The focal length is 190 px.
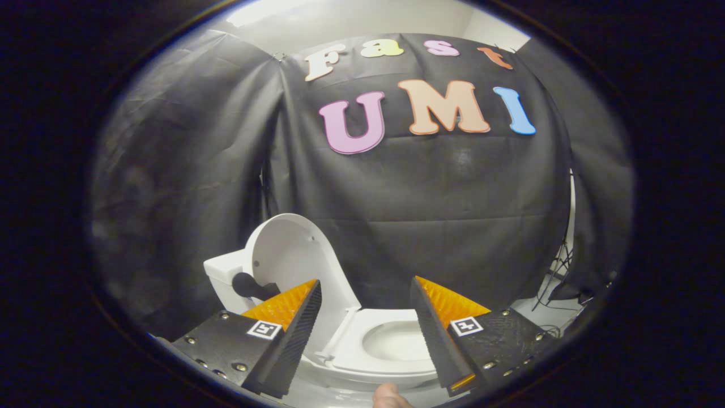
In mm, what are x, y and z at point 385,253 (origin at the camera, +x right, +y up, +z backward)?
(77, -206, -780)

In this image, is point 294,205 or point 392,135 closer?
point 392,135

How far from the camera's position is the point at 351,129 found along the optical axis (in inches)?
30.05

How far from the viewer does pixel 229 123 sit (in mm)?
522

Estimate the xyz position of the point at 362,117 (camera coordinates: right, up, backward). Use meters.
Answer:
(-0.021, 0.484, -0.734)

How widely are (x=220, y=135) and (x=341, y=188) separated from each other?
0.603 m

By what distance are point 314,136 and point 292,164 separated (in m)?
0.185

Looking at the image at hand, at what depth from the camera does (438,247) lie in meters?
0.717

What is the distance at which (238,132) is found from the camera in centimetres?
56.7

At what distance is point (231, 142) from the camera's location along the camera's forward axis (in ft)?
1.775

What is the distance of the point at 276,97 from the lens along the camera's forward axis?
28.30 inches

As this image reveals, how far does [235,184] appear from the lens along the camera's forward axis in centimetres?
55.1

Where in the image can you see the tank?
[224,278]

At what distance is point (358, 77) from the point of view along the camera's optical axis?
70.3 cm

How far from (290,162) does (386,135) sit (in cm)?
46.1

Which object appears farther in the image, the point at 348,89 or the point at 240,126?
the point at 348,89

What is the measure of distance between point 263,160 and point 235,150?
167 mm
